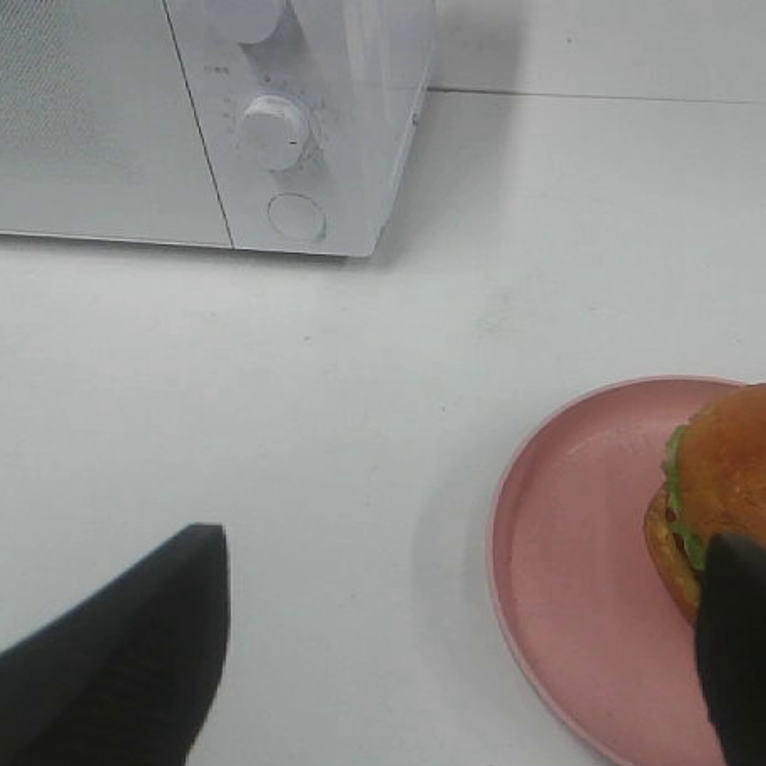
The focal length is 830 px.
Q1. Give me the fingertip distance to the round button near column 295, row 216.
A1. 43 centimetres

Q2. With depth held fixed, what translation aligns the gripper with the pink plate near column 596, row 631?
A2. right by 6 centimetres, down by 17 centimetres

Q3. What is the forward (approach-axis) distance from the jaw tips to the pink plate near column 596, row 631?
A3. 20 centimetres

